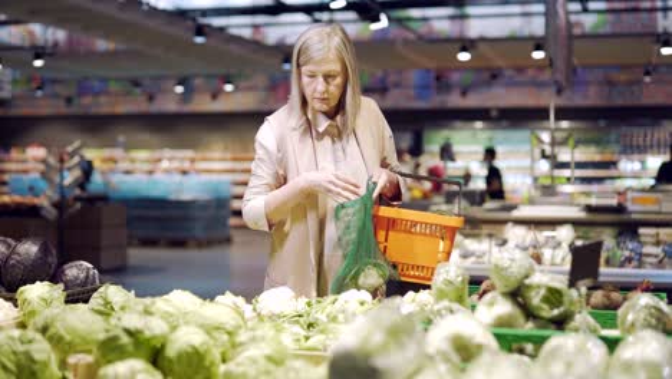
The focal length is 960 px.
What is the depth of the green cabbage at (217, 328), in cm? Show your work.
Endpoints: (188, 313), (231, 354)
Actual size ≈ 12.9 cm
Size in pixels = √((231 − 188)² + (354 − 313)²) = 59 px
Depth = focal length × actual size ÷ size in pixels = 960 × 12.9 ÷ 59 = 209.9 cm
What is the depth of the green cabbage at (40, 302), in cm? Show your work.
Endpoints: (15, 297), (65, 297)
Actual size ≈ 13.8 cm
Size in pixels = 65 − 15 = 50 px
Depth = focal length × actual size ÷ size in pixels = 960 × 13.8 ÷ 50 = 265.0 cm
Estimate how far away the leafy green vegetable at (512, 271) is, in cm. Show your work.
Endpoints: (495, 288), (529, 255)
Actual size ≈ 10.7 cm
Size in pixels = √((529 − 495)² + (288 − 255)²) = 47 px
Depth = focal length × actual size ÷ size in pixels = 960 × 10.7 ÷ 47 = 218.6 cm
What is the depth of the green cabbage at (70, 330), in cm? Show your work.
Endpoints: (57, 357), (106, 322)
Actual size ≈ 13.2 cm
Size in pixels = √((106 − 57)² + (357 − 322)²) = 60 px
Depth = focal length × actual size ÷ size in pixels = 960 × 13.2 ÷ 60 = 211.2 cm
